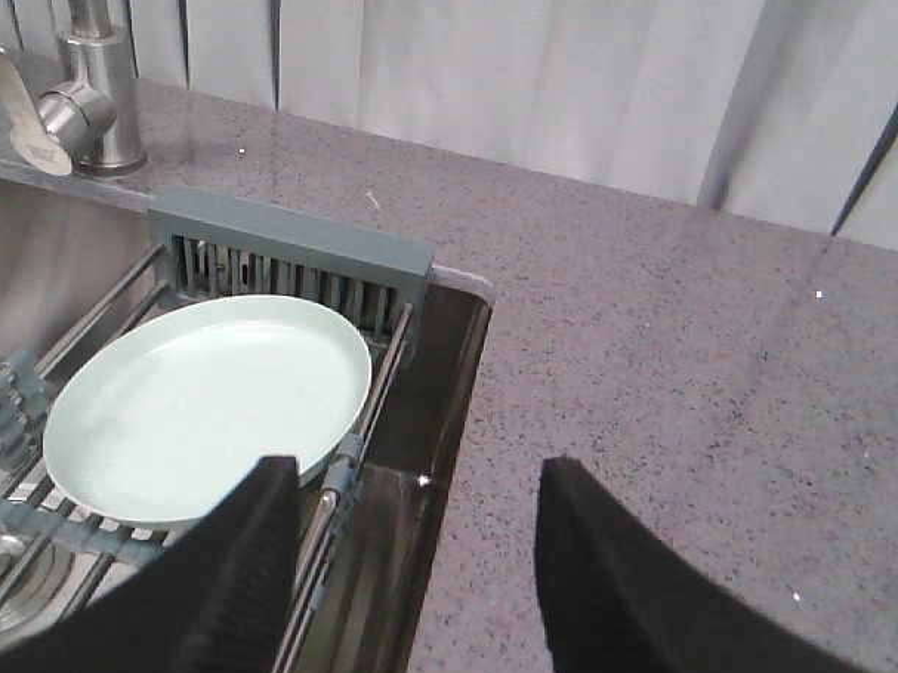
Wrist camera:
**Question:** lateral delta fingertips to the rack at (x=292, y=238)
Answer in a sentence.
**Answer:** Relative to the jaws, the side-to-side position of the rack at (x=292, y=238) is 8.0 centimeters to the left.

**Question:** Quick check: fingertips to the rack at (x=292, y=238), along the approach axis, how far? Answer in a sentence.
**Answer:** Measured along the approach axis, the fingertips are short of the rack at (x=292, y=238) by 37.9 centimeters.

**Question:** can u tell if the plate at (x=204, y=395) is left or right of gripper
Answer in a sentence.
**Answer:** From the hand's current position, the plate at (x=204, y=395) is to the left.

**Question:** Along the approach vector, what's the offset from the TCP to the plate at (x=204, y=395)? Answer in a sentence.
**Answer:** Ignoring sideways offset, the plate at (x=204, y=395) is ahead of the fingertips along the tool axis by 30.3 centimeters.

